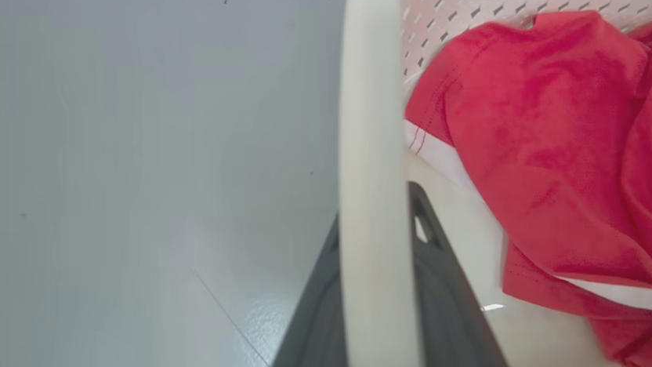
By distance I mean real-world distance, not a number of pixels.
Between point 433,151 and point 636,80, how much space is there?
0.115m

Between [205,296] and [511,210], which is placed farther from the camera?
[205,296]

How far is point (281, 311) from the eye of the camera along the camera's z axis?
0.236m

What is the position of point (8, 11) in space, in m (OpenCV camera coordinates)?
(-0.196, -0.106, 0.250)

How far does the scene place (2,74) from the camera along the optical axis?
249 millimetres

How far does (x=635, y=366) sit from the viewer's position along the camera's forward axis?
0.176 m

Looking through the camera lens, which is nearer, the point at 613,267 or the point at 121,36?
the point at 613,267

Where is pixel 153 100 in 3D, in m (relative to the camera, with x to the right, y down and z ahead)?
(-0.103, -0.051, 0.244)

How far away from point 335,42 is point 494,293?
0.581 ft

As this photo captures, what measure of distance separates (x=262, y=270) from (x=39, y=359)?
12.7cm

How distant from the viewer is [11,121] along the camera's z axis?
0.248 metres

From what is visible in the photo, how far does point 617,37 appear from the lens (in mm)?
168

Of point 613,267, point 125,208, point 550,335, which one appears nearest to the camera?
point 613,267

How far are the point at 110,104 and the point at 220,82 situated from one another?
6.5cm

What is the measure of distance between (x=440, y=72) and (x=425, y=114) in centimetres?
2.6

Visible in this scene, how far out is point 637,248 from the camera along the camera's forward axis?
156 millimetres

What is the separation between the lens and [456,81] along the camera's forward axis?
203 mm

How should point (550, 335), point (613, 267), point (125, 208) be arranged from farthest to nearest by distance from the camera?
1. point (125, 208)
2. point (550, 335)
3. point (613, 267)

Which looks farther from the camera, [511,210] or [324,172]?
[324,172]

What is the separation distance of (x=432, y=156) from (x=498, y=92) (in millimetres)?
52

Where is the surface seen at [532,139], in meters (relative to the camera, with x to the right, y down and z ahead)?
(0.112, -0.023, 0.192)

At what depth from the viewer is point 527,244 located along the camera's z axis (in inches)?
7.51

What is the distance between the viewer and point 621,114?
179mm
